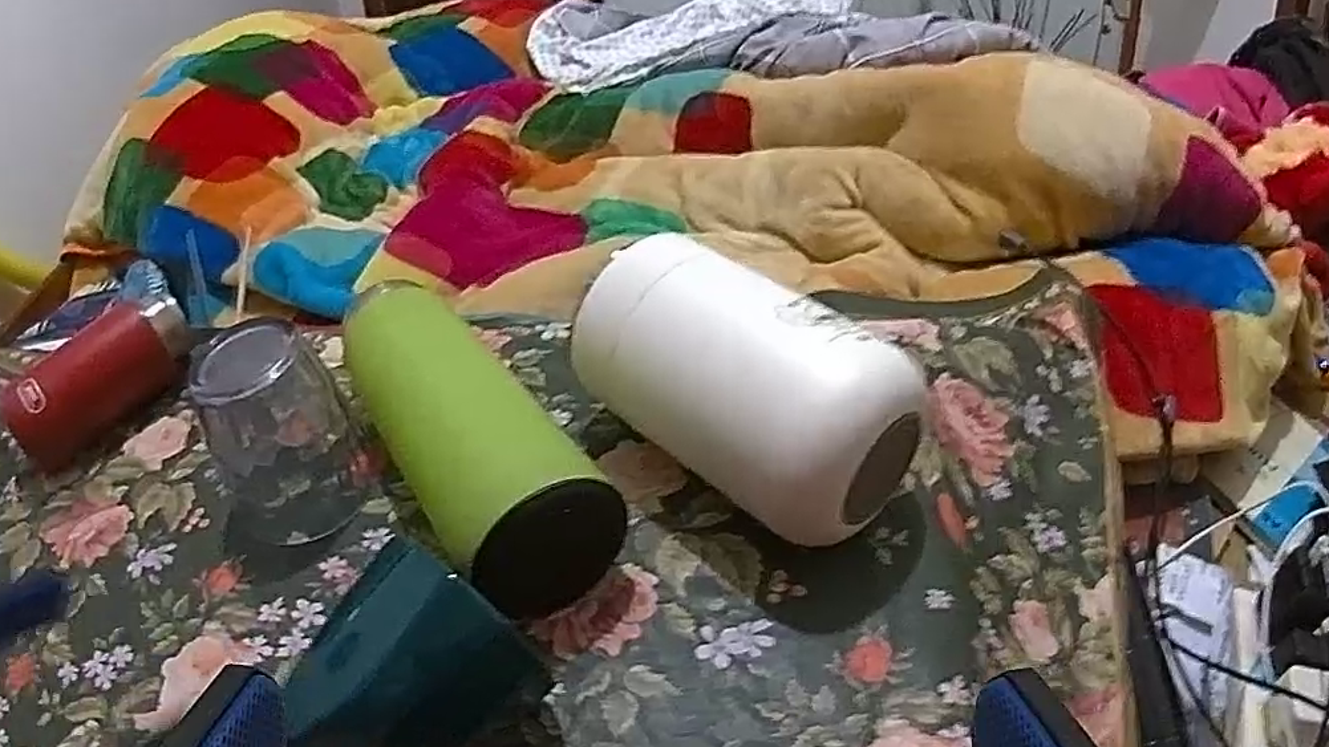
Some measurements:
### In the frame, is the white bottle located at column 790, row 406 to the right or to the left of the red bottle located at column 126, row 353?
right

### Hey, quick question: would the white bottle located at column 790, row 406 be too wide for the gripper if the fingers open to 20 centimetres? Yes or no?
no

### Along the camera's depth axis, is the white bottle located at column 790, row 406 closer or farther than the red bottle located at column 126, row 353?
closer

